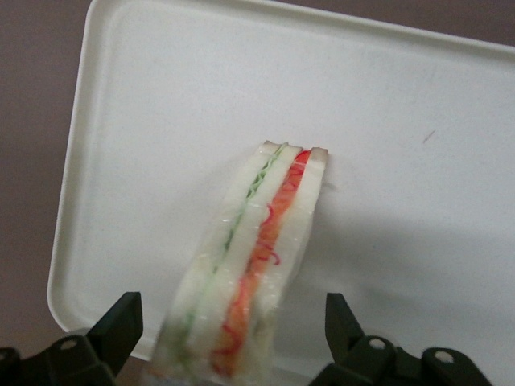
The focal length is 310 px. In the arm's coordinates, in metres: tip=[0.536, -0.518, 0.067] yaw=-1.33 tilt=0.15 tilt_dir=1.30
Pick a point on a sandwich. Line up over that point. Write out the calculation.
Sandwich: at (250, 266)
Spot straight below the gripper: (236, 297)
Gap right in the picture ≈ 0.011 m
Gap up in the picture ≈ 0.025 m
Picture right, in the arm's axes = (cos(yaw), sin(yaw)) = (cos(-1.33), sin(-1.33)) = (0.238, -0.971)
Picture up, in the arm's axes = (-sin(yaw), cos(yaw)) = (0.971, 0.238)
Move = gap right × picture right + gap up × picture up = 0.011 × (0.238, -0.971) + 0.025 × (0.971, 0.238) = (0.027, -0.005) m
New position = tip + move = (0.536, -0.518) + (0.027, -0.005) = (0.563, -0.523) m
Length of the move = √(0.027² + (-0.005)²) = 0.027 m
Lined up before moving (within 0.02 m)? 0.027 ≥ 0.02, so no
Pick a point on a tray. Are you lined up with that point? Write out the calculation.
Tray: at (402, 121)
Spot straight below the gripper: (236, 297)
Gap right in the picture ≈ 0.100 m
Gap up in the picture ≈ 0.098 m
Picture right, in the arm's axes = (cos(yaw), sin(yaw)) = (cos(-1.33), sin(-1.33)) = (0.238, -0.971)
Picture up, in the arm's axes = (-sin(yaw), cos(yaw)) = (0.971, 0.238)
Move = gap right × picture right + gap up × picture up = 0.100 × (0.238, -0.971) + 0.098 × (0.971, 0.238) = (0.119, -0.074) m
New position = tip + move = (0.536, -0.518) + (0.119, -0.074) = (0.655, -0.592) m
Length of the move = √(0.119² + (-0.074)²) = 0.140 m
Lined up (within 0.02 m)? 0.140 ≥ 0.02, so no
